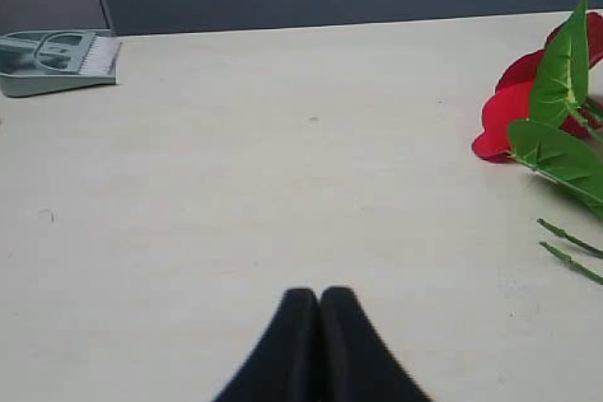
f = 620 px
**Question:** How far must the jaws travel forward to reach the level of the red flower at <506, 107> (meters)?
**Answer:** 0.326 m

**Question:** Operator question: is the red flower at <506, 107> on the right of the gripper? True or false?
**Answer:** true

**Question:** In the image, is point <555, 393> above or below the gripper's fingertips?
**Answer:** below

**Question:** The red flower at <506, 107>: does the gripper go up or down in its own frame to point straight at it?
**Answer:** down

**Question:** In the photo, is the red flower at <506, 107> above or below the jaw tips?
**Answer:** above

